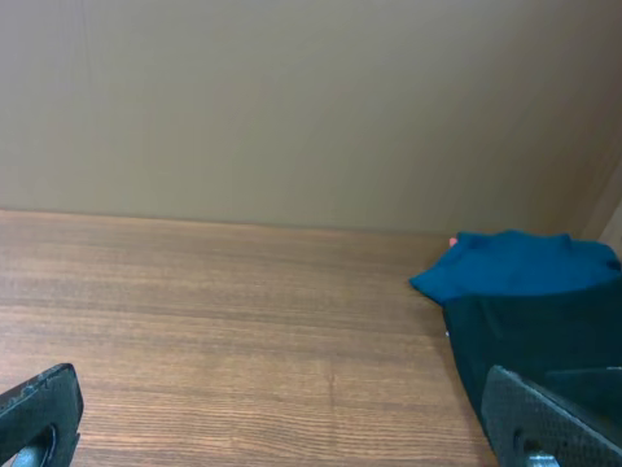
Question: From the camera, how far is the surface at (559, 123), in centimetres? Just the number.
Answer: 57.8

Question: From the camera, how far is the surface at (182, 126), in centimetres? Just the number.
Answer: 54.7

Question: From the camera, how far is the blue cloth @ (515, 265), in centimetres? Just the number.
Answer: 50.0

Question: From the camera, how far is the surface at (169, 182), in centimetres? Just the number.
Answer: 58.5

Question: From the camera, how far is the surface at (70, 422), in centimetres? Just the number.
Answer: 8.7

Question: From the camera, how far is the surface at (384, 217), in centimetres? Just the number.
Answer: 63.2

